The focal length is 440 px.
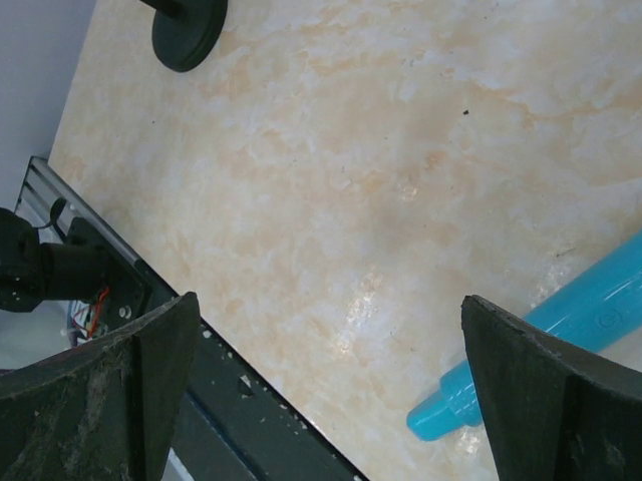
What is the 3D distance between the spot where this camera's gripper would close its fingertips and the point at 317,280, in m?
0.181

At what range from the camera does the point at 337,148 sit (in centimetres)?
33.1

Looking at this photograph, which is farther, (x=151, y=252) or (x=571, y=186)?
(x=151, y=252)

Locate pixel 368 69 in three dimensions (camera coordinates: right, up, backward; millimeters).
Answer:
(36, 127, -321)

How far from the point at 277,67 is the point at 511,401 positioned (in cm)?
34.6

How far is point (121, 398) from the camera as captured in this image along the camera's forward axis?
0.319 ft

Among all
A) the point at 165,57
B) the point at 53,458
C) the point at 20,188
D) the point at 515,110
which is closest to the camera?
the point at 53,458

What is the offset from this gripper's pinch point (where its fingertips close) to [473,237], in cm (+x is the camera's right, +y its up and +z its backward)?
(9.0, 2.3, -11.1)

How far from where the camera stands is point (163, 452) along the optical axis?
11.9cm

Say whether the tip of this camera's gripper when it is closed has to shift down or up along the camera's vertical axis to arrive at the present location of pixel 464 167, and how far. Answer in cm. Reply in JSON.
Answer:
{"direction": "up", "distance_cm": 6.7}

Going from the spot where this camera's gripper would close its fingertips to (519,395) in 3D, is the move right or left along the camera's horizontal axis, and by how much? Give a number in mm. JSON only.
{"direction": "right", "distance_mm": 44}

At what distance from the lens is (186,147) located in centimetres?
45.2

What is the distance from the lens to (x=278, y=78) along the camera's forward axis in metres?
0.379

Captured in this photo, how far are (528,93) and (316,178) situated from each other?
0.525 feet

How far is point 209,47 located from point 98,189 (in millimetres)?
242

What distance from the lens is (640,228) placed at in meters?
0.208

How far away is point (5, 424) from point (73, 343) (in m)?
0.553

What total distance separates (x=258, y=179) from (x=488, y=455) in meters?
0.269

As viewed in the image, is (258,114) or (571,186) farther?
(258,114)

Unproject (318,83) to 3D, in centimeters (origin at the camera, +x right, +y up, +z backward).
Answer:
(-0.2, 12.6, -35.0)

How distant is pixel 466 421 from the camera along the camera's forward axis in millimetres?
227

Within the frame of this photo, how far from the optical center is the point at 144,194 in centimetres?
49.1

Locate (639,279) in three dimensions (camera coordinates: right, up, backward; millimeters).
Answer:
(138, -17, -179)

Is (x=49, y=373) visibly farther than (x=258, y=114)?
No

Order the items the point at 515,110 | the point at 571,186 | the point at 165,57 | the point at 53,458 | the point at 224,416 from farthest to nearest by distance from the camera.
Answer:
1. the point at 165,57
2. the point at 224,416
3. the point at 515,110
4. the point at 571,186
5. the point at 53,458

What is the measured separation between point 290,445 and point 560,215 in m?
0.248

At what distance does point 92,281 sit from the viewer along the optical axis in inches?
19.19
